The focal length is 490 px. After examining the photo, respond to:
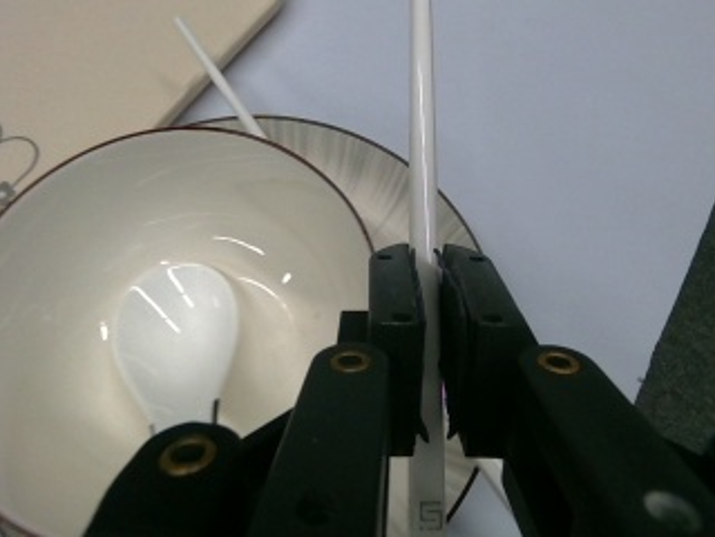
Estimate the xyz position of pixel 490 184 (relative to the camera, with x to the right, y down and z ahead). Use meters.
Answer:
(0.065, -0.041, 0.233)

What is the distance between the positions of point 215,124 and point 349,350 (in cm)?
15.7

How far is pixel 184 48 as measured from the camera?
9.99 inches

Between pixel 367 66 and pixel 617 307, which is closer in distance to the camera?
pixel 617 307

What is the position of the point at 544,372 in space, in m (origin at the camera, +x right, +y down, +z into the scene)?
(0.027, 0.015, 0.068)

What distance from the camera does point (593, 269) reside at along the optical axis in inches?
8.56

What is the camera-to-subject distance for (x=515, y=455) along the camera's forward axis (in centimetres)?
7.5

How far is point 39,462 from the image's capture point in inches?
5.37

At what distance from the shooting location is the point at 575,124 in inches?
9.71

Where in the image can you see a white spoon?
(173, 336)

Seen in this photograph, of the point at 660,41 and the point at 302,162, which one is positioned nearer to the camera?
the point at 302,162

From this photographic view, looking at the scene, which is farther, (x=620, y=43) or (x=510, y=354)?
(x=620, y=43)

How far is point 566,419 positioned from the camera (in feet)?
0.194

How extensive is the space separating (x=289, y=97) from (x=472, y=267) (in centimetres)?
18.4

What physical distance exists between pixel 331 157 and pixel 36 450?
143 millimetres

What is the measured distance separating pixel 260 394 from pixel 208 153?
0.283 feet

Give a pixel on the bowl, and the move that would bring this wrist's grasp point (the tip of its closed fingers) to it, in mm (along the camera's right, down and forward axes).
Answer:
[12, 370], offset (-113, 20, 31)

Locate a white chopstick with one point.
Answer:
(423, 157)

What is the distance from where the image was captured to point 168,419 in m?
0.170

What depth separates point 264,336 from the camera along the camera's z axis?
0.605 feet
